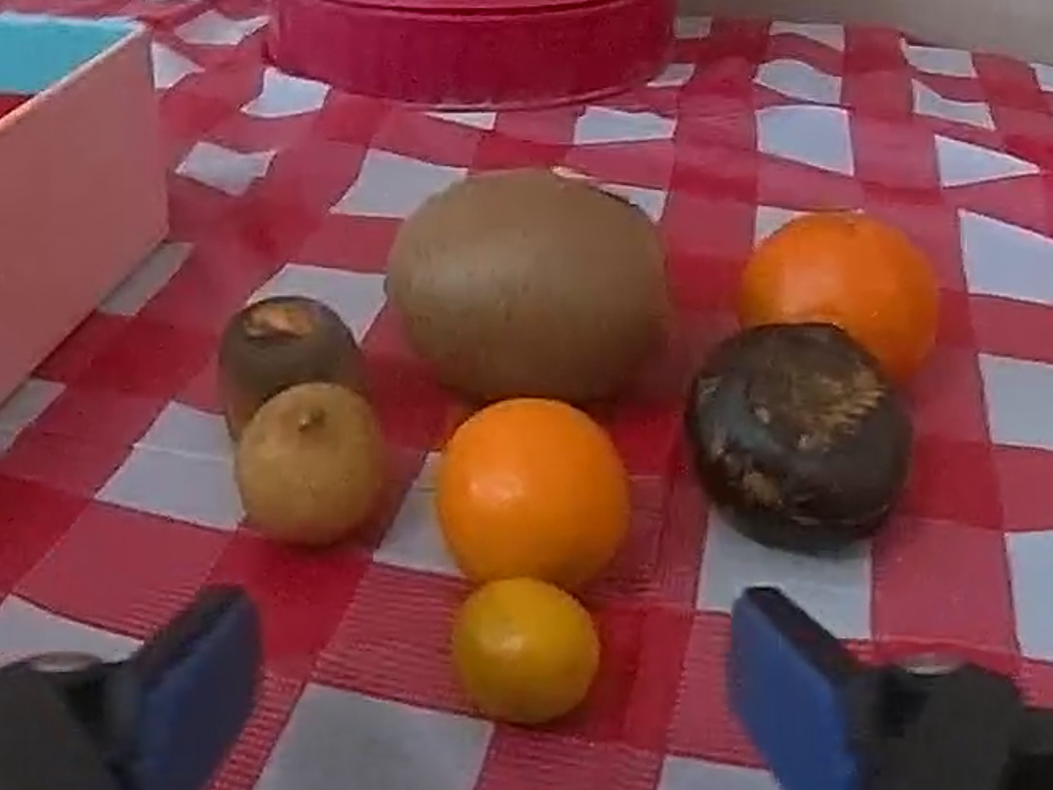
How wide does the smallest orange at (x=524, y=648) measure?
0.022 m

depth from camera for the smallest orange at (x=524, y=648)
0.163 m

